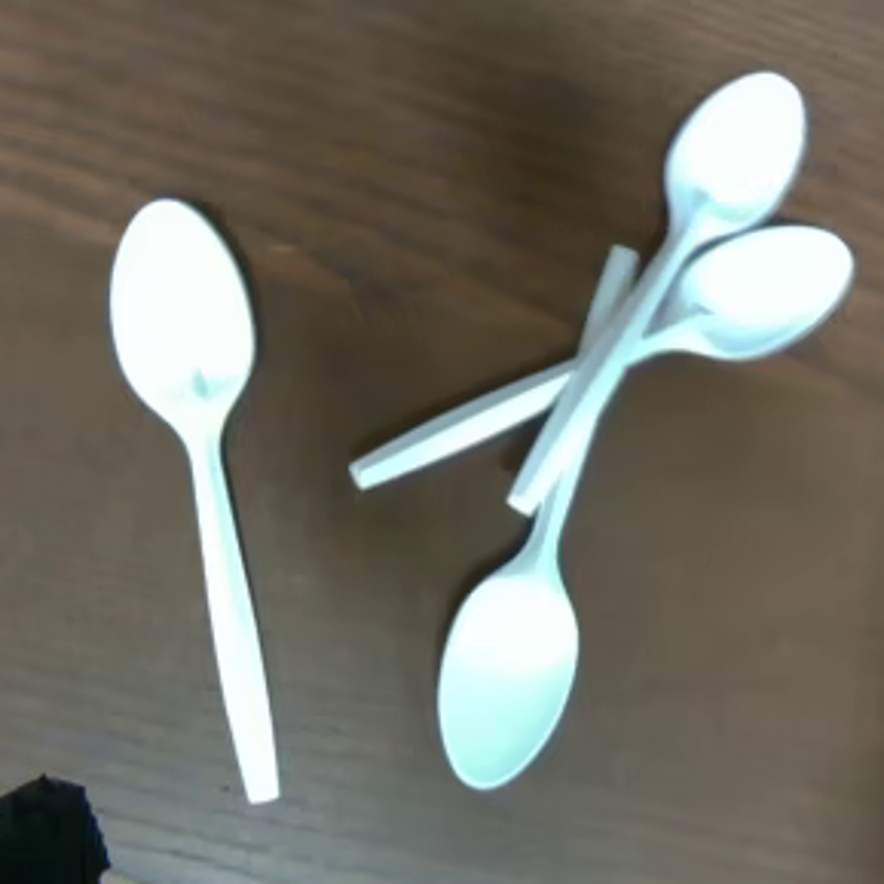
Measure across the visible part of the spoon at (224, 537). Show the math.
True span ≈ 16.9 cm
Edge pixels: (157, 203), (276, 797)
Span in the image = sqrt((276 - 157)^2 + (797 - 203)^2) = 606 px
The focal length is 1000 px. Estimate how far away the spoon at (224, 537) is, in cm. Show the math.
Distance = focal length * true span / span in the image = 1000 * 16.9 / 606 = 27.9 cm
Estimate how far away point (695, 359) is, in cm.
31.3
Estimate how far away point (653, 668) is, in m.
0.29
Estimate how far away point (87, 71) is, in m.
0.29
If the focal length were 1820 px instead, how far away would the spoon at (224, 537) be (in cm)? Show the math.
Distance = focal length * true span / span in the image = 1820 * 16.9 / 606 = 50.8 cm
